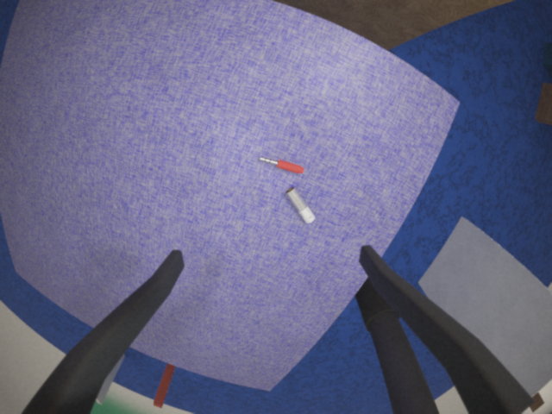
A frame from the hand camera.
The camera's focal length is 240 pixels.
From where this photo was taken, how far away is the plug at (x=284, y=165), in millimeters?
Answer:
371 millimeters
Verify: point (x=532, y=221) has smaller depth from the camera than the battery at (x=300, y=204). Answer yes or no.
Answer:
no
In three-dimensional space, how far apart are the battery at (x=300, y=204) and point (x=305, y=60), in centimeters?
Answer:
22.9 centimeters
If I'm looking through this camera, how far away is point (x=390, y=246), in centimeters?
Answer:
148.8 centimeters
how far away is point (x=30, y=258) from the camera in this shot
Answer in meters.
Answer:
0.501 meters
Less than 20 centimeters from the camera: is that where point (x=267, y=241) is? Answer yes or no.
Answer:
no
